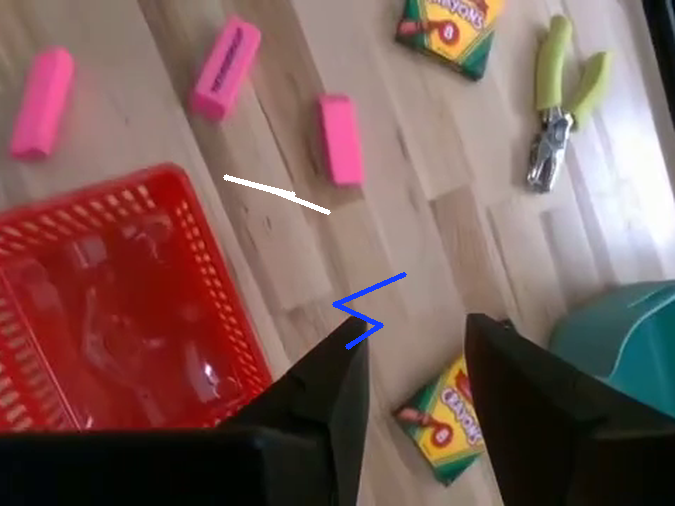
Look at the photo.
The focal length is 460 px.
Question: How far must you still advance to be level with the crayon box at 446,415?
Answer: 175 millimeters

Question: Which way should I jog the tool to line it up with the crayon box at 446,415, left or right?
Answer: Right

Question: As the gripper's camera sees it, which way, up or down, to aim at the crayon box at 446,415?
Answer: Down

